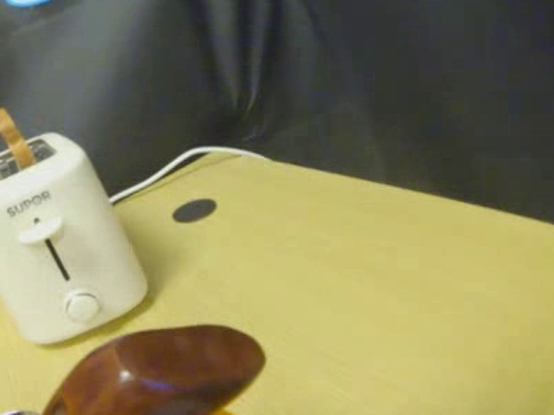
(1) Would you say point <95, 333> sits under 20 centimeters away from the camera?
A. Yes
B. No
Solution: B
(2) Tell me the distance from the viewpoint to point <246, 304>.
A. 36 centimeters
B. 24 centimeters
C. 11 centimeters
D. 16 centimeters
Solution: A
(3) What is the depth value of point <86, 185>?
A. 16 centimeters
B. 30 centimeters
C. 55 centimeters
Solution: B
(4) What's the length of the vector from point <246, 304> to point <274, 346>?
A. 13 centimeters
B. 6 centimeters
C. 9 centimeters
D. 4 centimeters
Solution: B
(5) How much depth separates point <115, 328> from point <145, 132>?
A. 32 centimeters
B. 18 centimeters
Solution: A
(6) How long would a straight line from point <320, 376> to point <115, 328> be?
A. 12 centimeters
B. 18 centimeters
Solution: B
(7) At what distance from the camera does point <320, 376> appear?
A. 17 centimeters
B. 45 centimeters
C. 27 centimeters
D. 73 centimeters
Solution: C
